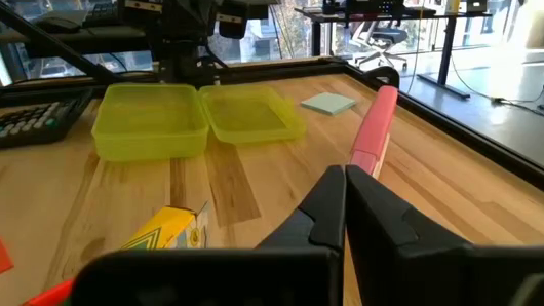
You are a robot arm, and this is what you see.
In the end effector frame, the vertical misalignment between the approach axis and the yellow-green crayon box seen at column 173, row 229 is 89 millimetres down.
The side offset from the fingertips to the yellow-green crayon box works out to 106 millimetres to the left.
The yellow-green crayon box lies at roughly 222 millimetres from the camera.
